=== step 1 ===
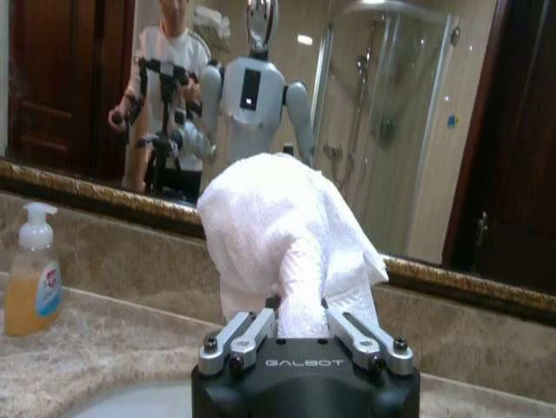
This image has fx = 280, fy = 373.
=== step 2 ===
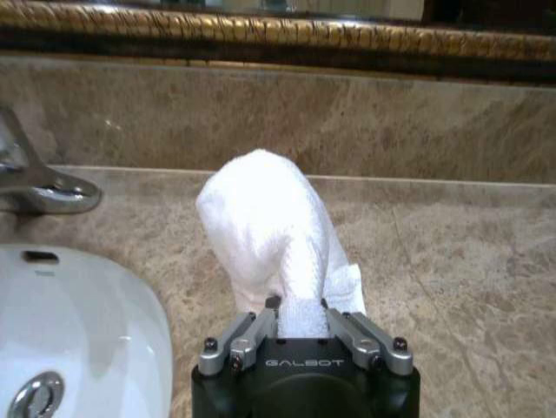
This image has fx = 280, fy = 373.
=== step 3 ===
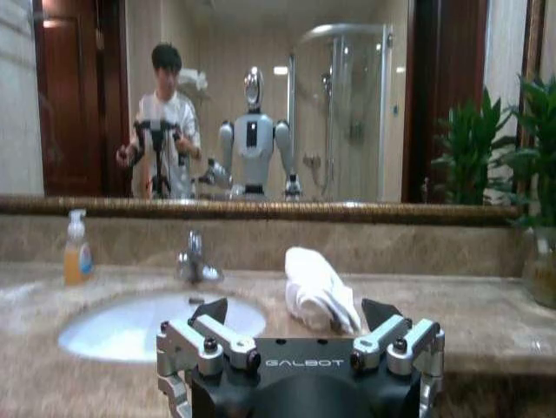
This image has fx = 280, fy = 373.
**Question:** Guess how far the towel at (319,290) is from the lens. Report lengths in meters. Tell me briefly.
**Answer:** 0.58 metres.

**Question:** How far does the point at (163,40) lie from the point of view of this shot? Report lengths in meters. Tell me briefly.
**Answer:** Approximately 2.32 metres.

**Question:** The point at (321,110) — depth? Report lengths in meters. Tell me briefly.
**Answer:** 3.18 metres from the camera.

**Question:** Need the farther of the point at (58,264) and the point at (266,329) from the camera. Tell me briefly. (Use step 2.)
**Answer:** The point at (58,264) is deeper.

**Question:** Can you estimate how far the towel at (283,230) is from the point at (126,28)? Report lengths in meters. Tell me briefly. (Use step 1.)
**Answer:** Roughly 2.07 metres in a straight line.

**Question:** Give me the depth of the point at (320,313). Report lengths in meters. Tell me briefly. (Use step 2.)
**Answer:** It's roughly 0.16 metres from the lens.

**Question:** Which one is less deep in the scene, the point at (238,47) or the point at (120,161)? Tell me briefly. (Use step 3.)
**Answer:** The point at (120,161) is the nearer one.

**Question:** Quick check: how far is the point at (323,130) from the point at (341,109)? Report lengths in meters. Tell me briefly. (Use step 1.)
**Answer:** About 0.24 metres, straight-line.

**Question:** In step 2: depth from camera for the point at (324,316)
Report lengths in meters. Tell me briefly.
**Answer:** Close to 0.16 metres.

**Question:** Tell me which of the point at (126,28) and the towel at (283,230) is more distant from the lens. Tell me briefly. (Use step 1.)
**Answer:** The point at (126,28) lies farther out.

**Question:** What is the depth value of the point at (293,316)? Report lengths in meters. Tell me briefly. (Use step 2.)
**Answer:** 0.16 metres from the camera.

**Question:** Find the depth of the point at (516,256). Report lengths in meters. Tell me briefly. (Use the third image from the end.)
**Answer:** It's 1.38 metres away.

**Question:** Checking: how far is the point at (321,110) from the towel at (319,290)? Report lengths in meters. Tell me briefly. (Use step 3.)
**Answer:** 2.80 metres or so.

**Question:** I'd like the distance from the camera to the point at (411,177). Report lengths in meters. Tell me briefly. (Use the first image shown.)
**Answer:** Close to 2.32 metres.

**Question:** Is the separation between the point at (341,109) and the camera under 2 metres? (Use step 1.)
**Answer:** Nope.

